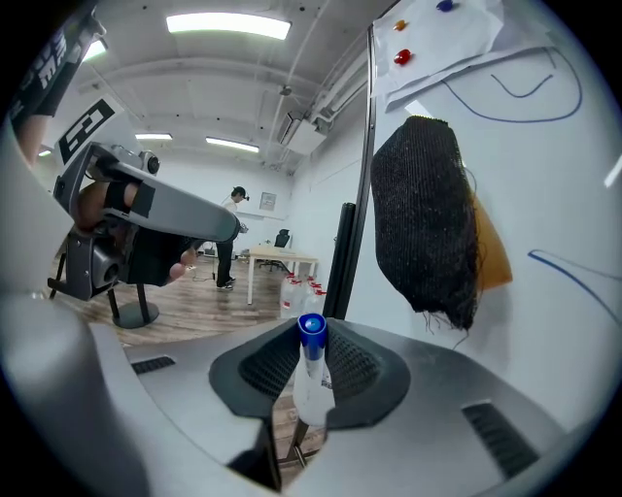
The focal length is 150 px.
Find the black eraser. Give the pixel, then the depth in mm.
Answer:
[425,214], 60 mm

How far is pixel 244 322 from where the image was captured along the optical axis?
156.6cm

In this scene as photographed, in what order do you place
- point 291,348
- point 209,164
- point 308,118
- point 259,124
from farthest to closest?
point 209,164
point 259,124
point 308,118
point 291,348

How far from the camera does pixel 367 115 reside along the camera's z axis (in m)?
0.170

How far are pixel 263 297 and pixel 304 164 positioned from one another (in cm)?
342.3

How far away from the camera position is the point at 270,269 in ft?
12.730

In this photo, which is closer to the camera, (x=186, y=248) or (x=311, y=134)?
(x=186, y=248)

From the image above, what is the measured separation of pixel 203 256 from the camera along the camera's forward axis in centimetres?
367.5

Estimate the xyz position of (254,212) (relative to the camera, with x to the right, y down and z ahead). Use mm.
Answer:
(-1788, -1054, 4187)

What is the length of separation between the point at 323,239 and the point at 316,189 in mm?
1134

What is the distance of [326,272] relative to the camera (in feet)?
6.881

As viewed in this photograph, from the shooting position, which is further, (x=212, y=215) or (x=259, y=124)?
(x=259, y=124)

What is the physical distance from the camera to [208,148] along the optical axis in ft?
10.020

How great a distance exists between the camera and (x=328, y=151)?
97.68 inches

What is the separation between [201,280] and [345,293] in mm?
3131

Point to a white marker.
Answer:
(311,374)

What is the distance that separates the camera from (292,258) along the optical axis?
7.101 feet

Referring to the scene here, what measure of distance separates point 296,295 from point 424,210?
6.168 ft

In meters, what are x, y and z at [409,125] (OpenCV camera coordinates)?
(0.064, -0.080, 0.070)
